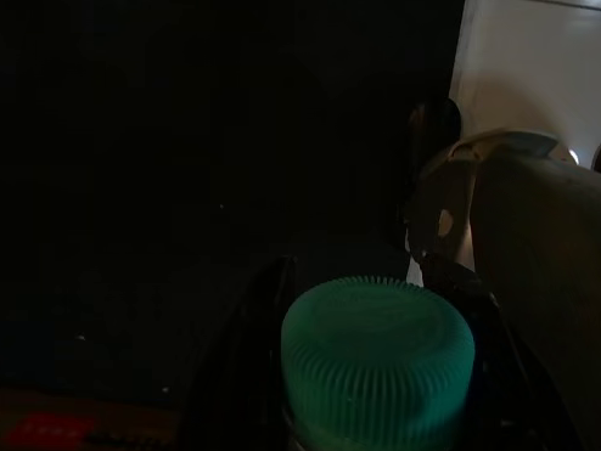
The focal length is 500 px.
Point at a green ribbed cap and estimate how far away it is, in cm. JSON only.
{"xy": [377, 351], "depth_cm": 6.7}
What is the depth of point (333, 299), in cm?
7.6
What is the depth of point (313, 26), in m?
0.594
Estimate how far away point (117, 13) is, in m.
0.588
